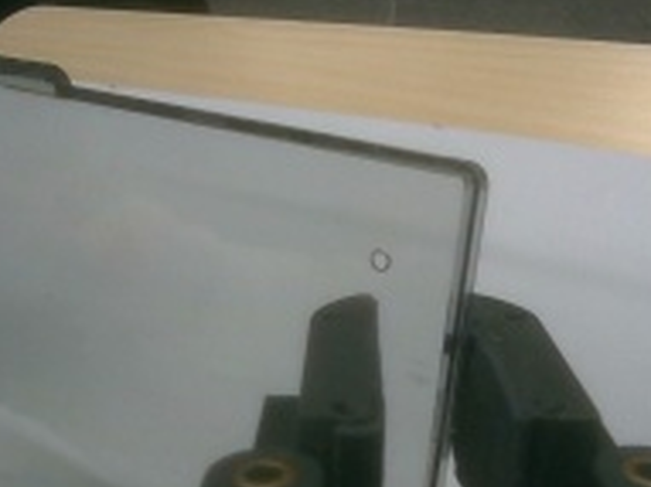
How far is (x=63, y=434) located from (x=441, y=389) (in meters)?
0.12

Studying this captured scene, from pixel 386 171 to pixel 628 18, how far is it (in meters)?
1.58

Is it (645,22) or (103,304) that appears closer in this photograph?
(103,304)

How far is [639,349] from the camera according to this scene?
23.4 cm

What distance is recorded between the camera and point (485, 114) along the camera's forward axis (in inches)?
14.27

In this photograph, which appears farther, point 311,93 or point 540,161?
point 311,93

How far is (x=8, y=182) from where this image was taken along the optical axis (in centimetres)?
17.3

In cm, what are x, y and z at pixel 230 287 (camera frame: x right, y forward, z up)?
(-1.7, 13.2, -0.8)

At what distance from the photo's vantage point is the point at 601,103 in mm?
346

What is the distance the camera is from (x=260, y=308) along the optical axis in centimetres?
12.7

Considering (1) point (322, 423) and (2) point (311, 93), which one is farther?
(2) point (311, 93)

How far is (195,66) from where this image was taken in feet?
1.51

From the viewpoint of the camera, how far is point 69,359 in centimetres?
17.5

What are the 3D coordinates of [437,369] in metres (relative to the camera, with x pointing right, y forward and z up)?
(0.015, 0.095, -0.016)

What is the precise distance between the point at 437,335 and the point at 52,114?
0.10 metres

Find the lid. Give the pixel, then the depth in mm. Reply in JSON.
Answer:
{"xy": [148, 287], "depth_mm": 151}

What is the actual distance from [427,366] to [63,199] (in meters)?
0.10

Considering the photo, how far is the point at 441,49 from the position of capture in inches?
16.08
